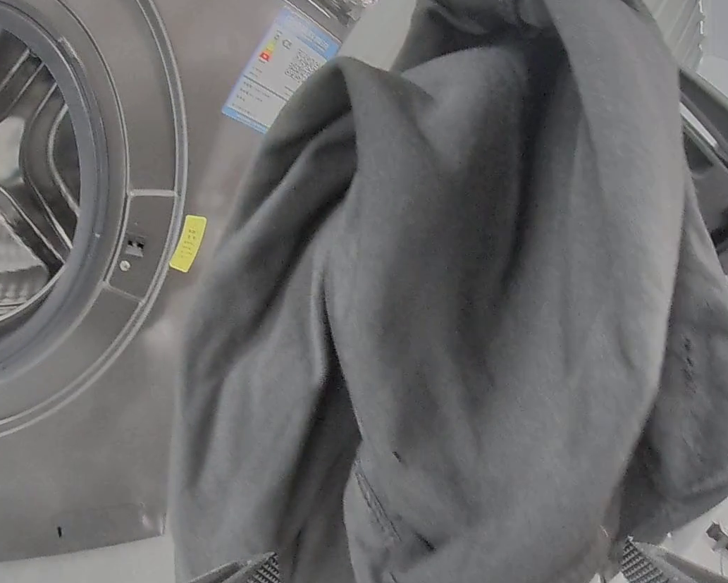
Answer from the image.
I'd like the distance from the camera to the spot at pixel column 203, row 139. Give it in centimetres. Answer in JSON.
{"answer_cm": 31.8}
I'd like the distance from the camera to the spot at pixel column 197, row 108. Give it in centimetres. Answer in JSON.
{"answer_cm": 30.3}
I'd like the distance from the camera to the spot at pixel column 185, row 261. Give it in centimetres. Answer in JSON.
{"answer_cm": 35.5}
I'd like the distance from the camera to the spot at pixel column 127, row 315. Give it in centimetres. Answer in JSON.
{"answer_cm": 34.2}
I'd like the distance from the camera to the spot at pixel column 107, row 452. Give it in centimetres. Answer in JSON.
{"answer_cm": 37.3}
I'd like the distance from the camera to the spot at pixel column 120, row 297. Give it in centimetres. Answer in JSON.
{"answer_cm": 33.3}
